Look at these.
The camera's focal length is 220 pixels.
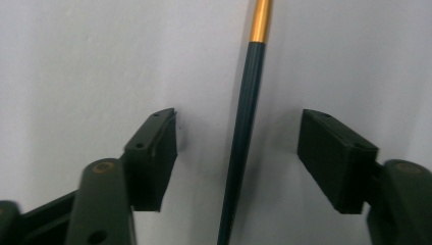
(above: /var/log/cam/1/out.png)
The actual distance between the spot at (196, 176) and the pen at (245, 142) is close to three centimetres.
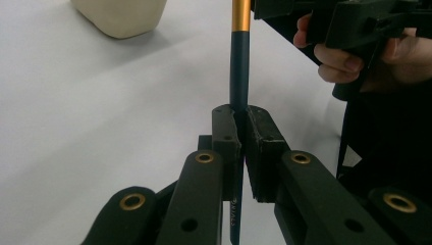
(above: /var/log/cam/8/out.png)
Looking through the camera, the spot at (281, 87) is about thirty-six centimetres away.
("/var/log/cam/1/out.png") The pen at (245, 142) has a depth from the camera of ten centimetres.
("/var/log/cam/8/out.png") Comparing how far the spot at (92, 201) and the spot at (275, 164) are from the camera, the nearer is the spot at (275, 164).
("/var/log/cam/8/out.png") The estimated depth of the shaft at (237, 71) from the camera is nine centimetres.
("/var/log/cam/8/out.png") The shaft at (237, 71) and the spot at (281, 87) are twenty-nine centimetres apart.
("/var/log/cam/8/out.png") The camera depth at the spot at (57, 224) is fourteen centimetres.
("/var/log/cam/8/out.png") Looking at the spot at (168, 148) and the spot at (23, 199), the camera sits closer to the spot at (23, 199).
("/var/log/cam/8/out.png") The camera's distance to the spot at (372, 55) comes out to nineteen centimetres.
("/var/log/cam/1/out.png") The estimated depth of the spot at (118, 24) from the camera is ten centimetres.
